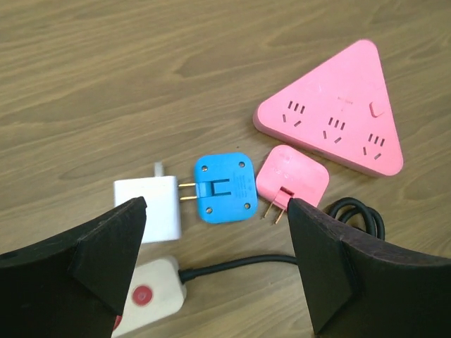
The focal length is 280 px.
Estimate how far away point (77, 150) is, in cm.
26.8
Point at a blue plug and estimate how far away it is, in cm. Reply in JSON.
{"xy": [224, 179], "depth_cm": 26.0}
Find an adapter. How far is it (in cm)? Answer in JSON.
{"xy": [289, 174], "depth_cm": 26.6}
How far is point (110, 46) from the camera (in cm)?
29.1
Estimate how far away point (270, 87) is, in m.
0.299
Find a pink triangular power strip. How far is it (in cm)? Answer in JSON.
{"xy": [334, 113], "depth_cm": 26.1}
